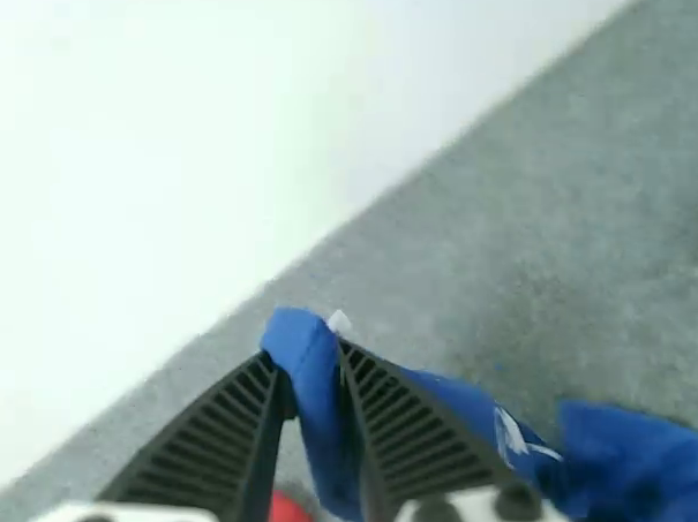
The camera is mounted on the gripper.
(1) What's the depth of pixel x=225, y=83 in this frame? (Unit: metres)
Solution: Roughly 0.450 metres.
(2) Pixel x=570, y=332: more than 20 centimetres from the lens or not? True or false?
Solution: True.
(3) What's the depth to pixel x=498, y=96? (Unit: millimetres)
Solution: Roughly 590 millimetres.
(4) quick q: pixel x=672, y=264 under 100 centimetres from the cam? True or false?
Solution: True.
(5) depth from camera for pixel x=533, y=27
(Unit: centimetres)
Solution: Roughly 56.3 centimetres.
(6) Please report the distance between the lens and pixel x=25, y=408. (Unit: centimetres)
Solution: Roughly 53.4 centimetres.
